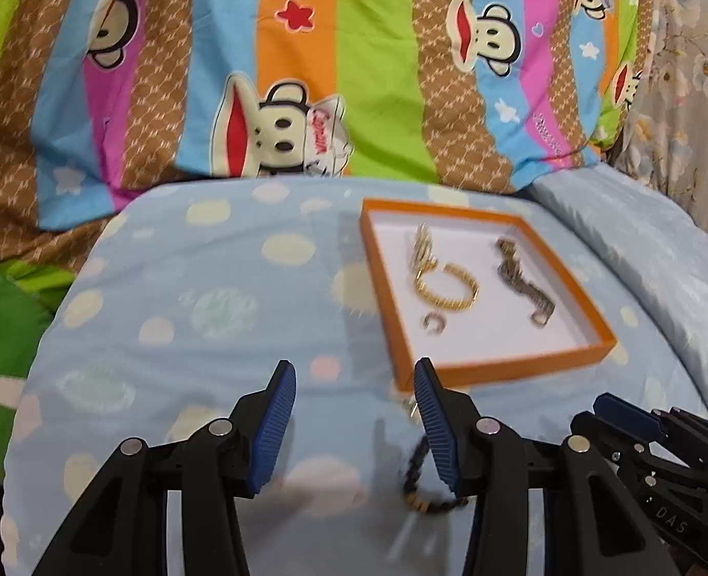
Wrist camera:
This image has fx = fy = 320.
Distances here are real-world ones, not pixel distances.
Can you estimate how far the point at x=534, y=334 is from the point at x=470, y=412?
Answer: Estimated: 8.1 inches.
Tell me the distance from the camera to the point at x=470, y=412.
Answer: Somewhere near 3.3 inches.
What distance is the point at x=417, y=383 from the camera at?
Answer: Maybe 4.6 inches.
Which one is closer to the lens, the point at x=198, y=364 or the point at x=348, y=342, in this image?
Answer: The point at x=198, y=364 sits closer.
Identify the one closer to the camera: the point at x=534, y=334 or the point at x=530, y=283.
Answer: That's the point at x=534, y=334.
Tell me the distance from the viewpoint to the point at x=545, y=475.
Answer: Depth: 2.4 inches.
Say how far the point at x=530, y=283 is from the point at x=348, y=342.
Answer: Roughly 7.8 inches in a straight line.
